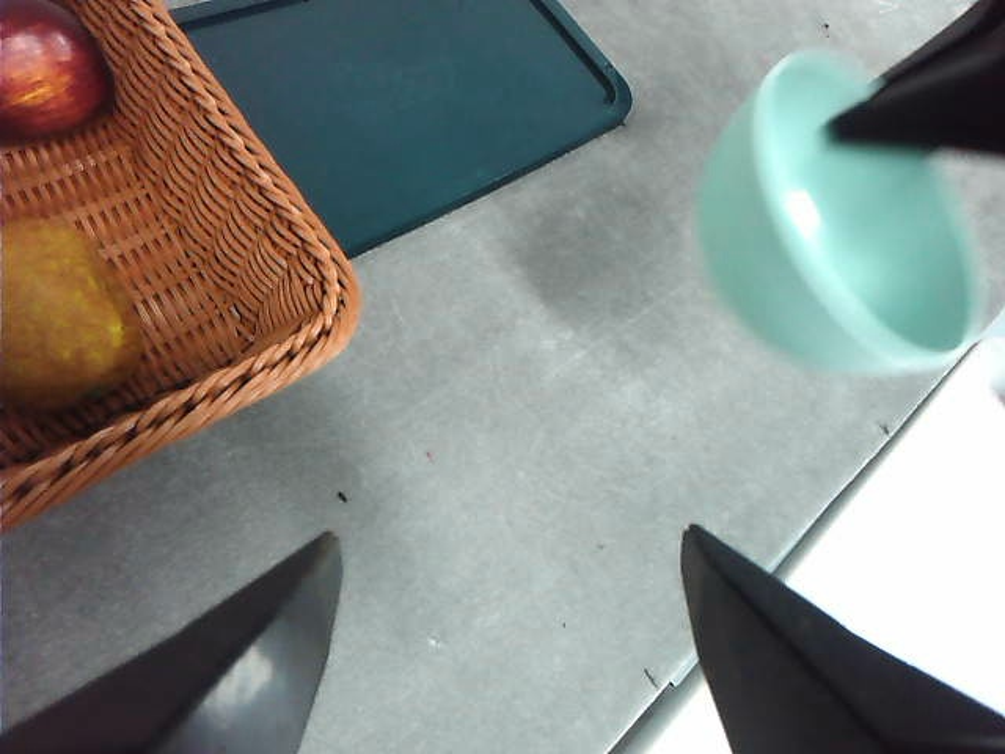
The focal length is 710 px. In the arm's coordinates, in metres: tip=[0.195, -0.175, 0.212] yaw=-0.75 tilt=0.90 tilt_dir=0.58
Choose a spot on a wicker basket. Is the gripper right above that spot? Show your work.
Wicker basket: pixel (237, 236)
Going straight down, the gripper lands at: (382, 678)
Gap right in the image ~ -0.081 m
Gap up in the image ~ 0.164 m
Image right, in the arm's axes = (cos(yaw), sin(yaw)) = (cos(-0.75), sin(-0.75)) = (0.732, -0.682)
Image up, in the arm's axes = (-sin(yaw), cos(yaw)) = (0.682, 0.732)
Move = gap right * image right + gap up * image up = -0.081 * (0.732, -0.682) + 0.164 * (0.682, 0.732) = (0.053, 0.175) m
Target = tip + move = (0.195, -0.175) + (0.053, 0.175) = (0.248, 0.000) m
Length of the move = sqrt(0.053**2 + 0.175**2) = 0.183 m
Lined up (within 0.02 m)? 0.183 >= 0.02, so no
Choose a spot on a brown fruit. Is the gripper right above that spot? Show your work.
Brown fruit: pixel (55, 314)
Going straight down, the gripper lands at: (382, 678)
Gap right in the image ~ -0.128 m
Gap up in the image ~ 0.104 m
Image right, in the arm's axes = (cos(yaw), sin(yaw)) = (cos(-0.75), sin(-0.75)) = (0.732, -0.682)
Image up, in the arm's axes = (-sin(yaw), cos(yaw)) = (0.682, 0.732)
Move = gap right * image right + gap up * image up = -0.128 * (0.732, -0.682) + 0.104 * (0.682, 0.732) = (-0.023, 0.163) m
Target = tip + move = (0.195, -0.175) + (-0.023, 0.163) = (0.172, -0.012) m
Length of the move = sqrt((-0.023)**2 + 0.163**2) = 0.165 m
Lined up (within 0.02 m)? 0.165 >= 0.02, so no
